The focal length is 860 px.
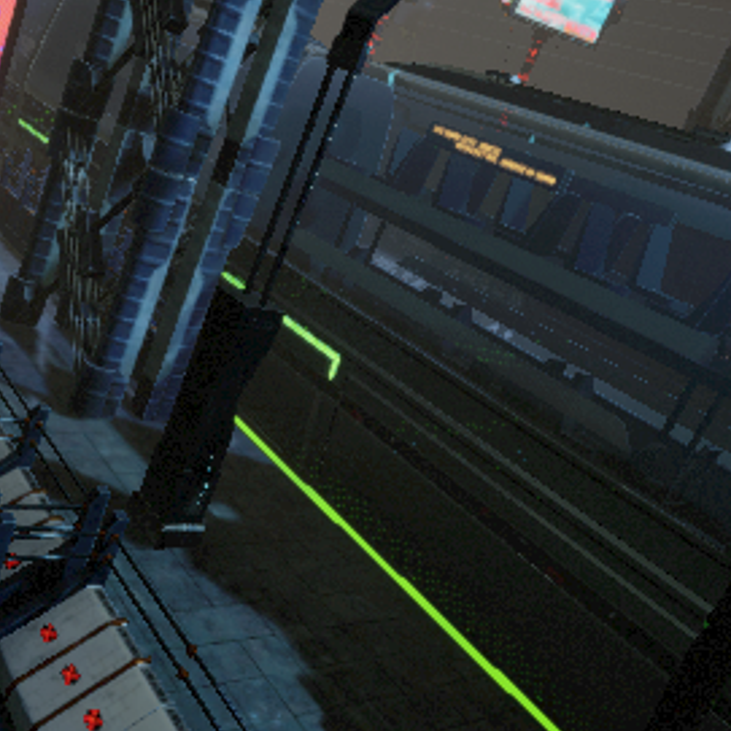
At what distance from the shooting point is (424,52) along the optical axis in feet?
141

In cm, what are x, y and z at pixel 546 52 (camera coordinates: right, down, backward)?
(736, -1348, -3809)

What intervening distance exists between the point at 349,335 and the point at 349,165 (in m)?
2.49

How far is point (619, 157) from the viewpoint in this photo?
35.9 m

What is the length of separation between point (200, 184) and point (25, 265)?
3.71 m

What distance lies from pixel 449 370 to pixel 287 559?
257 centimetres

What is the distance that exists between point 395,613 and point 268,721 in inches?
96.5

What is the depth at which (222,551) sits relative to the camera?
8.44 meters

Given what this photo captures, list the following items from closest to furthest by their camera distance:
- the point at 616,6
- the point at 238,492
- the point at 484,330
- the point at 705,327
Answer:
1. the point at 705,327
2. the point at 238,492
3. the point at 484,330
4. the point at 616,6

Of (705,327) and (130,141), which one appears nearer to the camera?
(705,327)

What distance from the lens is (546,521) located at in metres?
8.49

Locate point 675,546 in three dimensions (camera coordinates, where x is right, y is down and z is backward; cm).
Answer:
(243, 144, -769)

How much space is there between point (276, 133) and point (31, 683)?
28.7ft

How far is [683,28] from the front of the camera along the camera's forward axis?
34303mm

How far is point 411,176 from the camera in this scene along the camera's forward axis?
10.8 m

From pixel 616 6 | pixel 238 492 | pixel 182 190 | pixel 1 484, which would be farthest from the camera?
pixel 616 6

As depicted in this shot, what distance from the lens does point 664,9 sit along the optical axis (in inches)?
1365

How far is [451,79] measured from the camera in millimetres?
10973

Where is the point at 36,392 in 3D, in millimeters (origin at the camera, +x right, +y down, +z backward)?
(-3953, 312, -9794)

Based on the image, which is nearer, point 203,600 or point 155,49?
point 203,600

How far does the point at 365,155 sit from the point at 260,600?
25.5ft

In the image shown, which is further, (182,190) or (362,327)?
(362,327)

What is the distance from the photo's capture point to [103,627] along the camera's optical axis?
557cm
